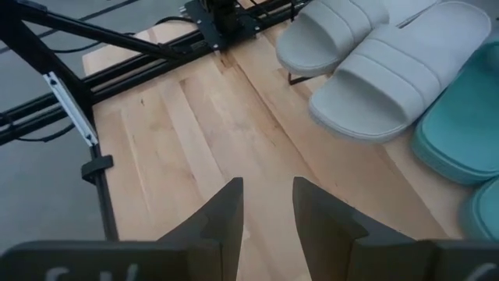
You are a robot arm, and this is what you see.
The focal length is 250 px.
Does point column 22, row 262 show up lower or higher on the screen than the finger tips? Lower.
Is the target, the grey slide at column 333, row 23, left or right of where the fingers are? Right.
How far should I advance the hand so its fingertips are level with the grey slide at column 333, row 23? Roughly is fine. Approximately 22 centimetres.
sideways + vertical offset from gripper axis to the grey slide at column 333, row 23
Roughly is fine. 9 centimetres to the right / 8 centimetres up.
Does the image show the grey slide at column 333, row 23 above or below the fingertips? Above.
